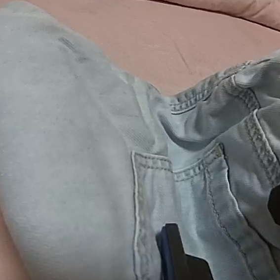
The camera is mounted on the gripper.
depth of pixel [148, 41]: 15.3 in
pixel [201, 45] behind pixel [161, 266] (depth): 12.1 in
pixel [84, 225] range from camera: 3.9 in
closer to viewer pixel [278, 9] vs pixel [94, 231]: pixel [94, 231]
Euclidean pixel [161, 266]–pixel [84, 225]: 1.3 in
